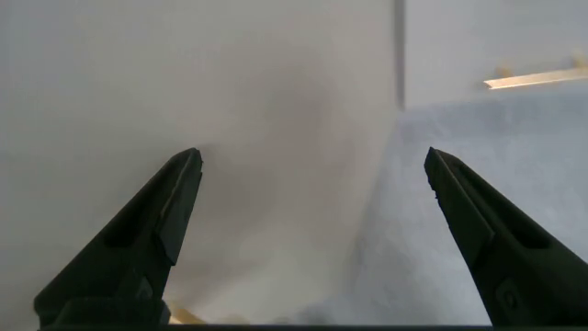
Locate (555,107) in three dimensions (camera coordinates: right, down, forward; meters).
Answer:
(0.570, -0.126, 0.639)

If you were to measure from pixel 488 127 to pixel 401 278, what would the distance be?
1.289 feet

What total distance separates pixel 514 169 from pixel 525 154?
41mm

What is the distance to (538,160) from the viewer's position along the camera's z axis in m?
0.620

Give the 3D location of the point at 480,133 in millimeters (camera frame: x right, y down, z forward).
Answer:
(429, -72, 678)

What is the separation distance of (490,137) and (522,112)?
0.286ft

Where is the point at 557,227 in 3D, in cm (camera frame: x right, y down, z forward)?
(51.8, 12.1, 57.7)

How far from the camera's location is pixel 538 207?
1.957 feet

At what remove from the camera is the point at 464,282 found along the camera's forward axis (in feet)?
1.950

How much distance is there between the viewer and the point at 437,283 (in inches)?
23.83

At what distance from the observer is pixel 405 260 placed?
633 mm

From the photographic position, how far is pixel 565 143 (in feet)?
2.007

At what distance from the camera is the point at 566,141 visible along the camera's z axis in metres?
0.613

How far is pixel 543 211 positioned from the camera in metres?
0.592

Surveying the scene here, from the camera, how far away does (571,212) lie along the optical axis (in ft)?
1.891

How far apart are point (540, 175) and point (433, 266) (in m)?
0.291

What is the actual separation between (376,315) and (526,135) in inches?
19.95
